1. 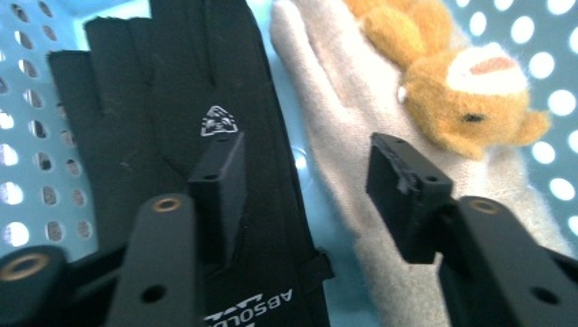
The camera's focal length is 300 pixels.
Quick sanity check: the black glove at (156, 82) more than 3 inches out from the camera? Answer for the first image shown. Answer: yes
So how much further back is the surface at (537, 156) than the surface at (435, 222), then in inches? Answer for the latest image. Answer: by 1.7 inches
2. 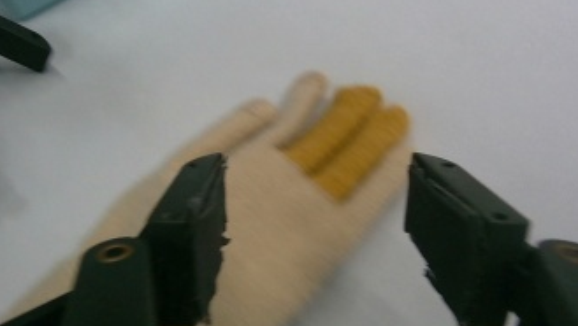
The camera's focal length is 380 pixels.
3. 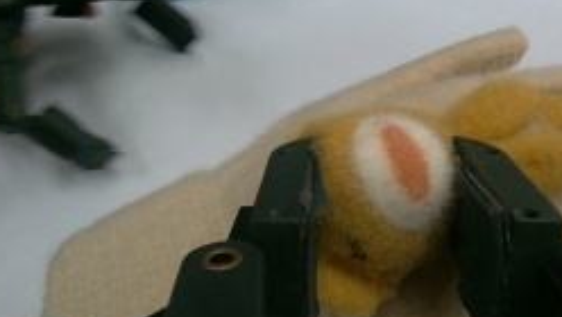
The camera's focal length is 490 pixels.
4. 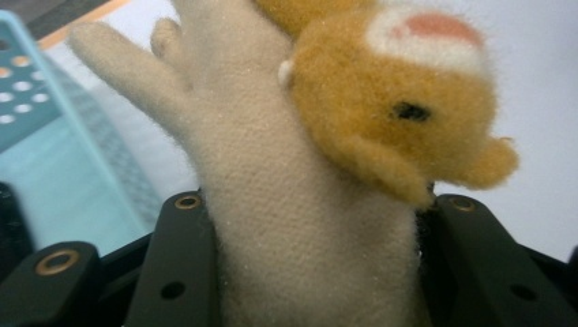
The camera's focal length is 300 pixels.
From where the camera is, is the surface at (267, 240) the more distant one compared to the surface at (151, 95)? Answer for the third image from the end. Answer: no
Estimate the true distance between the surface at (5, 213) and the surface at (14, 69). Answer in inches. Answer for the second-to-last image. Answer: Roughly 2.8 inches in a straight line.
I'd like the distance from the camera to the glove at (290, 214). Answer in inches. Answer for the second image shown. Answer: It's about 5.8 inches away.
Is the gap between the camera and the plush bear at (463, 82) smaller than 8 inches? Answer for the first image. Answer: yes
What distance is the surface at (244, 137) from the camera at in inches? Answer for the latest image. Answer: Roughly 2.6 inches from the viewpoint.
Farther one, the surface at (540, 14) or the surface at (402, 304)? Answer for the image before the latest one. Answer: The surface at (540, 14) is more distant.
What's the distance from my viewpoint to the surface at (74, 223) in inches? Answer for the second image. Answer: I'd estimate 6.7 inches.
